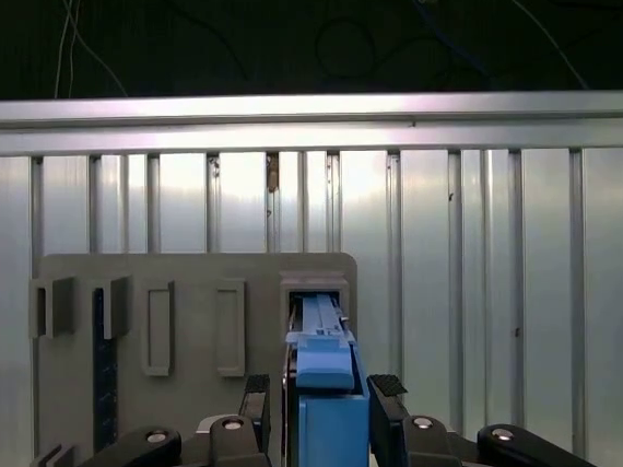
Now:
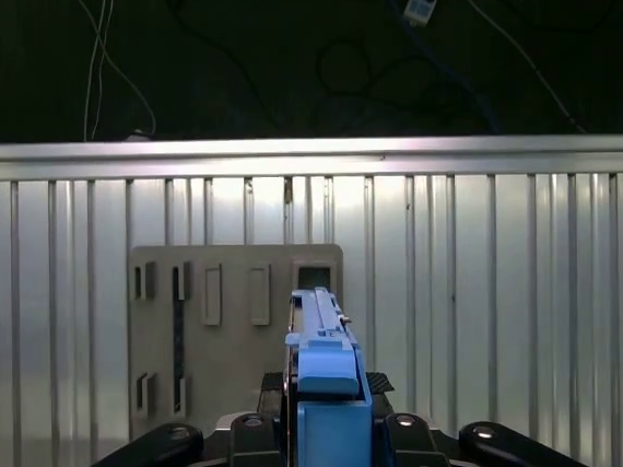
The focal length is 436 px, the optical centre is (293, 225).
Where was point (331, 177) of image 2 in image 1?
[337, 153]
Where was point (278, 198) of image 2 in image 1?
[257, 186]
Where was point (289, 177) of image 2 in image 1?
[274, 153]
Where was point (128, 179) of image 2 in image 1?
[35, 157]
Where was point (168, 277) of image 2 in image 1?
[89, 302]
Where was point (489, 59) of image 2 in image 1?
[507, 39]
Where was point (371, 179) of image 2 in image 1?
[395, 156]
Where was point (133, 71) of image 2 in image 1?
[108, 53]
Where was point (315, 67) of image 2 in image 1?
[312, 48]
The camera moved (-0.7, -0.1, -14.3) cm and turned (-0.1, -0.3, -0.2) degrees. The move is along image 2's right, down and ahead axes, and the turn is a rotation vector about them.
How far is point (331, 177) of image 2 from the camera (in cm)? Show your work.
Match in image 1: (337, 153)
Lens distortion: small
Corrected for the turn = (337, 153) rotated by (0.1, 0.3, 0.2) degrees = (340, 152)
Parallax in y = 152 - 177 = -25 px
Pixels from centre = 152 - 225 = -73 px
Depth = (focal length × move down - pixels from centre × move ahead) / parallax = (436 × (-0.1) - (-73) × (-14.3)) / (-25) = (-43.6 - 1043.9) / (-25) = -1087.5 / (-25) = 43.5 cm
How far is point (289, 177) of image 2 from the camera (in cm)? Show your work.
Match in image 1: (274, 153)
Lens distortion: small
Corrected for the turn = (274, 153) rotated by (0.1, 0.3, 0.2) degrees = (277, 152)
Parallax in y = 152 - 177 = -25 px
Pixels from centre = 152 - 225 = -73 px
Depth = (focal length × move down - pixels from centre × move ahead) / parallax = (436 × (-0.1) - (-73) × (-14.3)) / (-25) = (-43.6 - 1043.9) / (-25) = -1087.5 / (-25) = 43.5 cm
